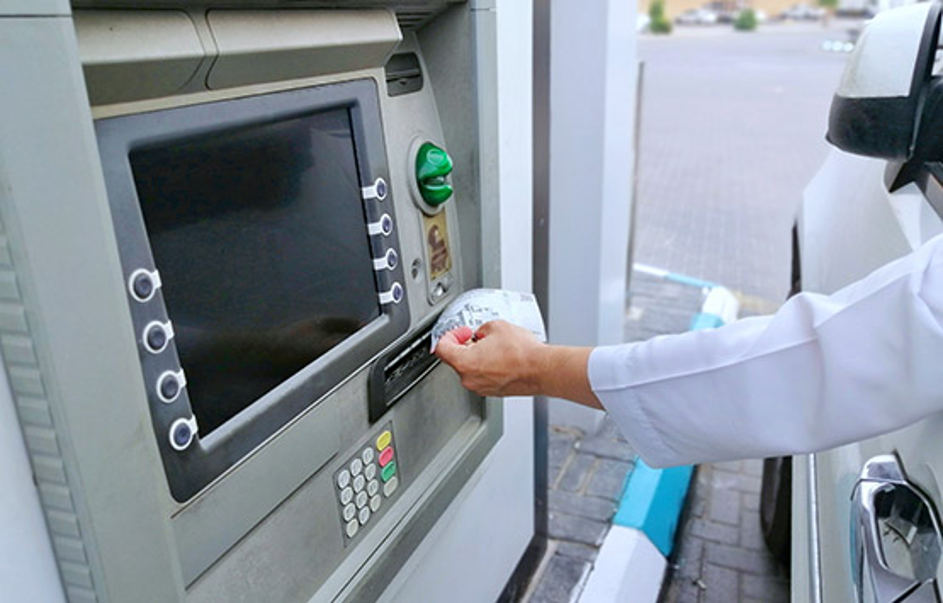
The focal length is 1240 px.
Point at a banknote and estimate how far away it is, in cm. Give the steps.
Location: (490, 311)
Edges: (439, 316), (539, 309)
Span in pixels = √((539 - 439)² + (316 - 309)²) = 100 px
Actual span ≈ 10.3 cm
Depth = focal length · actual span / span in pixels = 1240 · 10.3 / 100 = 127.7 cm
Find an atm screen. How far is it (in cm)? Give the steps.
Location: (257, 253)
Edges: (240, 410), (271, 124)
Span in pixels = √((271 - 240)² + (410 - 124)²) = 288 px
Actual span ≈ 24.0 cm
Depth = focal length · actual span / span in pixels = 1240 · 24.0 / 288 = 103.3 cm
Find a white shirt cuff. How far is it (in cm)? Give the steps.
Location: (626, 403)
Edges: (598, 347), (660, 466)
Span in pixels = √((660 - 598)² + (466 - 347)²) = 134 px
Actual span ≈ 12.3 cm
Depth = focal length · actual span / span in pixels = 1240 · 12.3 / 134 = 113.8 cm
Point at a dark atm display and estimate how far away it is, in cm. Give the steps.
Location: (252, 264)
Edges: (208, 484), (282, 94)
Span in pixels = √((282 - 208)² + (484 - 94)²) = 397 px
Actual span ≈ 33.0 cm
Depth = focal length · actual span / span in pixels = 1240 · 33.0 / 397 = 103.1 cm
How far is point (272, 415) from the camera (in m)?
1.042
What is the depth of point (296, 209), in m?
1.079
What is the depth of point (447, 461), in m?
1.334
